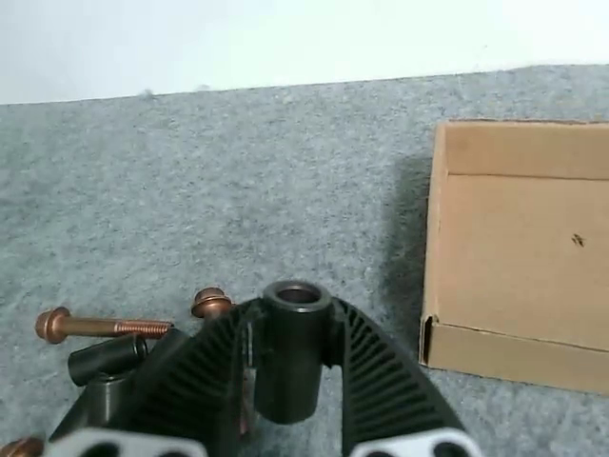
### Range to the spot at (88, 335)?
23.3 centimeters

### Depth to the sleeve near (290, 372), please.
12.1 centimeters

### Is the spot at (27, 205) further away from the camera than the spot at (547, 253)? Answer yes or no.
yes

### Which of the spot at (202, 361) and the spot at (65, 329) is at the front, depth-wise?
the spot at (202, 361)

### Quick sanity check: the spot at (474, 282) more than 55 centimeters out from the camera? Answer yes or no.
no

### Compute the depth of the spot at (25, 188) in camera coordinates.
35.5 centimeters

